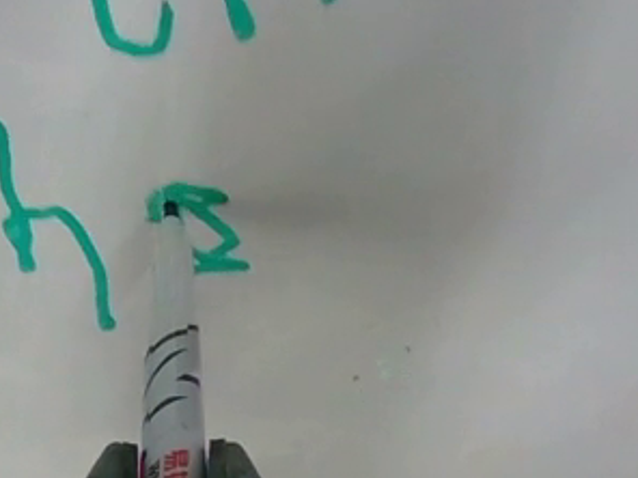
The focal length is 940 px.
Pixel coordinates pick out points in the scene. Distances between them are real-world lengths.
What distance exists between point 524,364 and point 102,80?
11.3 centimetres

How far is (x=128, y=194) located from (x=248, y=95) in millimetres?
33

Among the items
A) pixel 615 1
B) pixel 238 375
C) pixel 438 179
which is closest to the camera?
pixel 615 1

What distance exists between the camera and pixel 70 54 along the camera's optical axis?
0.164 meters

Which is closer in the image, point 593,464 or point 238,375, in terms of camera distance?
point 238,375

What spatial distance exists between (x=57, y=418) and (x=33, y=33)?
10.5 cm

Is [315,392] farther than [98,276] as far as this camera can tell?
Yes

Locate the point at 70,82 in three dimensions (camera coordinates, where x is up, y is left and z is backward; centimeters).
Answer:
(2.8, 4.5, -16.7)

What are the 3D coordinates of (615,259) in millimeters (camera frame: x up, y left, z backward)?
(-5, -58, -197)

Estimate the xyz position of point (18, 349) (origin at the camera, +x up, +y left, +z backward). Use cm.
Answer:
(-2.6, 7.1, -21.0)

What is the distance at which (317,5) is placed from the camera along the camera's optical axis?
160mm

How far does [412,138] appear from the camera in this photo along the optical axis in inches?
6.99

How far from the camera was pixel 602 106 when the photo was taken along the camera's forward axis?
0.174 meters

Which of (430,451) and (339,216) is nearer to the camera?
(339,216)

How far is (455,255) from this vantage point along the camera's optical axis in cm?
19.5

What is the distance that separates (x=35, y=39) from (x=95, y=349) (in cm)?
7.7

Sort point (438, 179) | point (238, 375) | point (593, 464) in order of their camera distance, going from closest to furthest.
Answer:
point (438, 179)
point (238, 375)
point (593, 464)

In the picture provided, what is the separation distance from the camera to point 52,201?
0.183 metres

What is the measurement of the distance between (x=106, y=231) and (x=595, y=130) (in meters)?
0.094

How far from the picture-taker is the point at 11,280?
196 mm

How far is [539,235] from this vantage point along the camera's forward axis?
0.632 feet

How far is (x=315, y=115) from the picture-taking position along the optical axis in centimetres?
17.3

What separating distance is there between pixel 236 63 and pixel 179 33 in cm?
1.1
